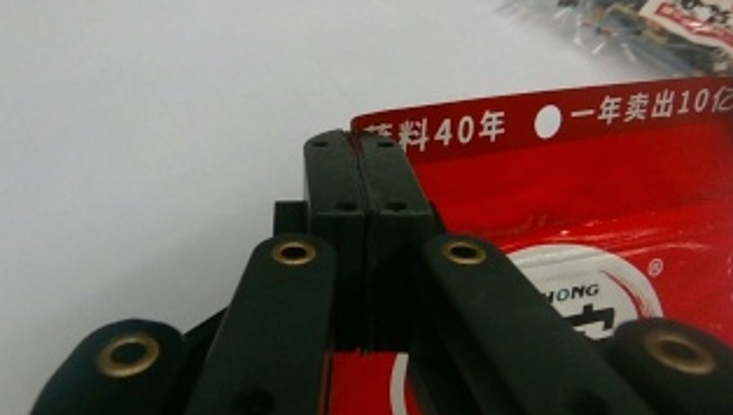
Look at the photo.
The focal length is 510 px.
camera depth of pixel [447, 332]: 7 cm
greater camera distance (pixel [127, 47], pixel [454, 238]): Pixel [127, 47]
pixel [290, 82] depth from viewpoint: 24 cm
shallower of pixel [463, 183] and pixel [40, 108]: Pixel [463, 183]
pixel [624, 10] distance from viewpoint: 30 cm
